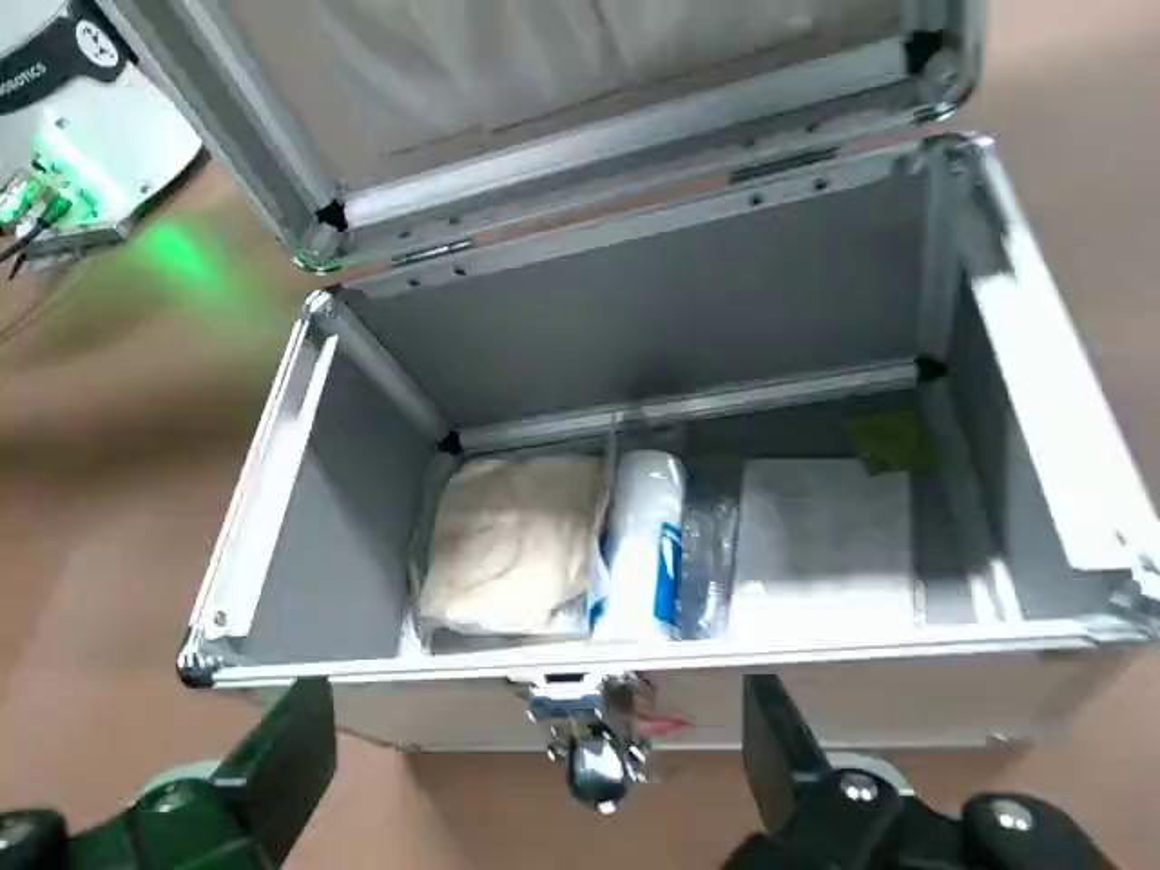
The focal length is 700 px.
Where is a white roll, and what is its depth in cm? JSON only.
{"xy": [635, 602], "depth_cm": 26.4}
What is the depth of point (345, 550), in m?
0.273
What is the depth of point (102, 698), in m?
0.368
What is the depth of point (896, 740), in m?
0.222
